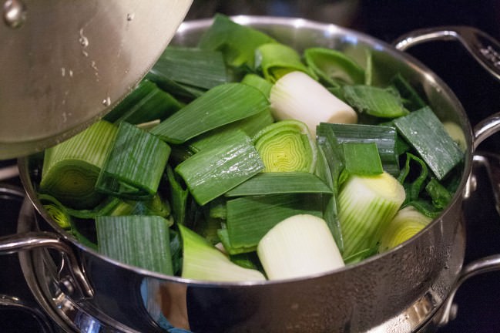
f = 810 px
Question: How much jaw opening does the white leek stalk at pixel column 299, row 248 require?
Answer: 4 cm

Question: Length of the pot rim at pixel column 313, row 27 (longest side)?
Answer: 26 cm

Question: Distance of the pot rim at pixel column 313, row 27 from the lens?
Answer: 53 cm

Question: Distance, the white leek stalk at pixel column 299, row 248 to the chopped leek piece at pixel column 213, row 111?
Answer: 10 cm

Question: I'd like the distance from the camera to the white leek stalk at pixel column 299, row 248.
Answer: 38 cm

